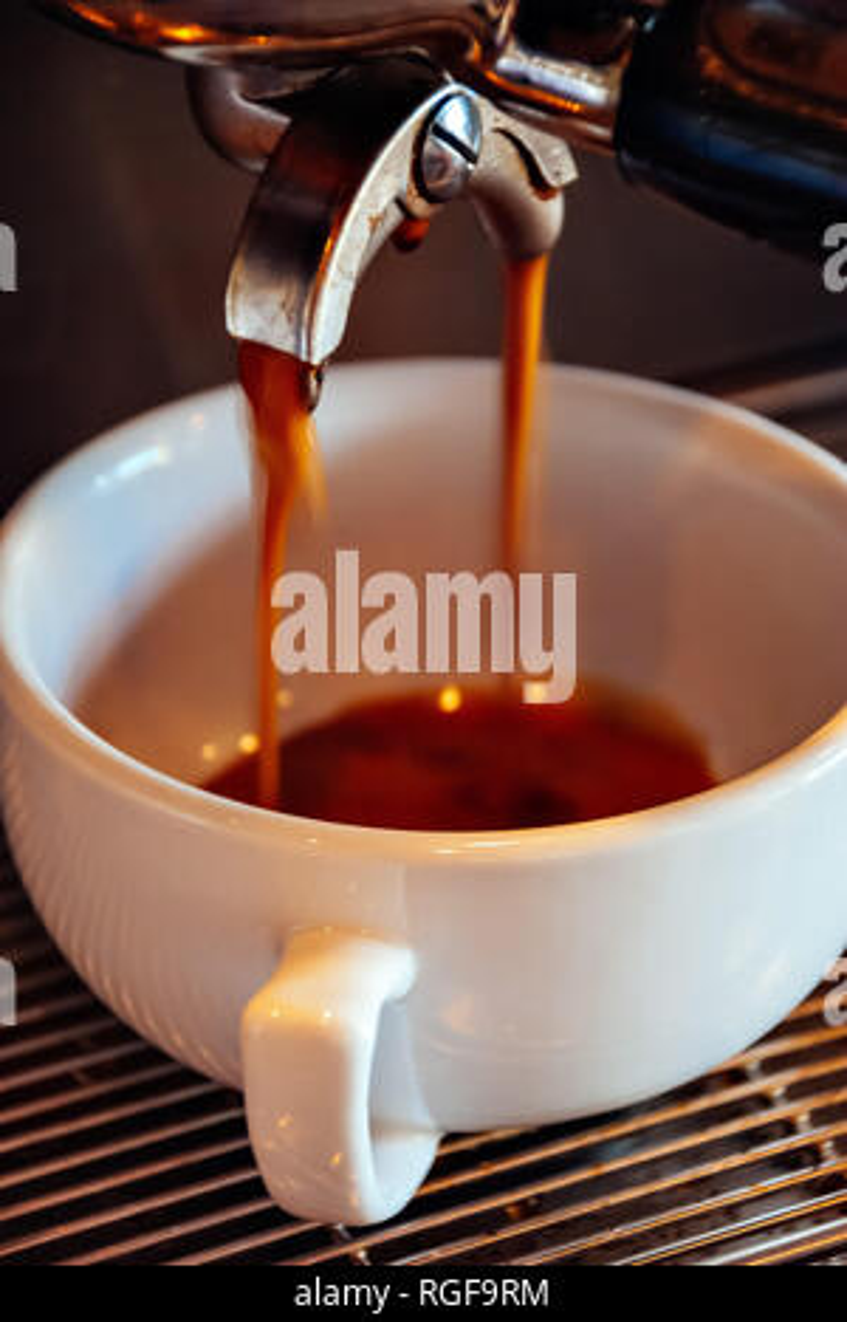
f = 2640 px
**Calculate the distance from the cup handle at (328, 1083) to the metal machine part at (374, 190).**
10.3 centimeters

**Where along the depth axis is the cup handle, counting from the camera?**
29.7 centimeters

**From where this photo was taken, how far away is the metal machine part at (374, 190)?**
30.6 centimeters

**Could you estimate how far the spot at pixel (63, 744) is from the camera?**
32.0 centimeters

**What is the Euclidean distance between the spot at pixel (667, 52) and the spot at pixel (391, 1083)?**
12.7 centimeters

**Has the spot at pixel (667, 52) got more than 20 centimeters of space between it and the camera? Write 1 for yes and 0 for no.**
1

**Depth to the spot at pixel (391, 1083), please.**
31.8 centimeters

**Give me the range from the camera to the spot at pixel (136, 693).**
39.0 centimeters

